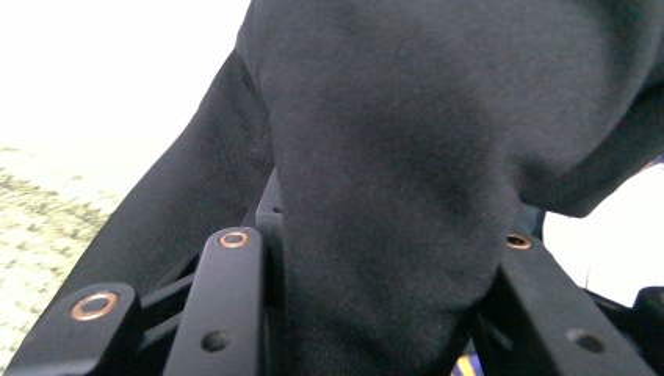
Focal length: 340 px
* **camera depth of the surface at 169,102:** 25.2 cm
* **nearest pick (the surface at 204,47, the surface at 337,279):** The surface at 337,279
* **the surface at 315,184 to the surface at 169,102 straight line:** 22.3 cm
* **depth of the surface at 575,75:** 6.3 cm
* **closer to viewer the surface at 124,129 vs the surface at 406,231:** The surface at 406,231
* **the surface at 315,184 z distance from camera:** 7.3 cm
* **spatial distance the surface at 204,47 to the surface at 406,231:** 25.1 cm
